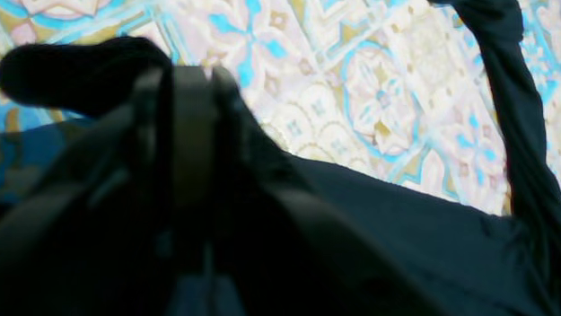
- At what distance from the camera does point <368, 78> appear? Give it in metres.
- about 0.358 metres
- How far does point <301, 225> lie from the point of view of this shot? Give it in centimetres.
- about 7.7 centimetres
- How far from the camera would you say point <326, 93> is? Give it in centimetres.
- about 32.6 centimetres
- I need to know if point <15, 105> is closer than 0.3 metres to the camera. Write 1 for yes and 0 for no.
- 1
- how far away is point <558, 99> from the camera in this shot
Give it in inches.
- about 22.8 inches
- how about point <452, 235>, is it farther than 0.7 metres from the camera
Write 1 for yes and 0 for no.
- 0
